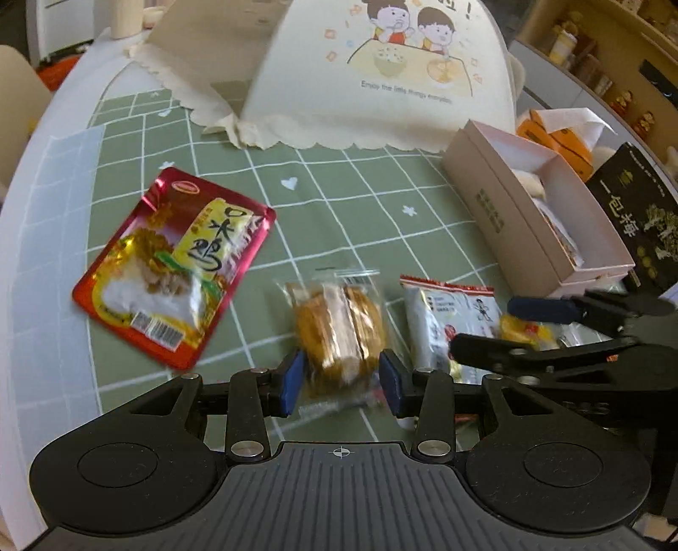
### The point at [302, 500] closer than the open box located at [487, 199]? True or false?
True

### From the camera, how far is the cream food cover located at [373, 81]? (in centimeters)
29.0 cm

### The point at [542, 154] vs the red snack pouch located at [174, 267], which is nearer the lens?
The red snack pouch located at [174, 267]

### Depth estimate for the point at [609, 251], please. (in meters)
0.295 m

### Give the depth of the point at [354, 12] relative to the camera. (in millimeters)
245 mm

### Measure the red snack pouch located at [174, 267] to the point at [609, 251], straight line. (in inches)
18.2 in

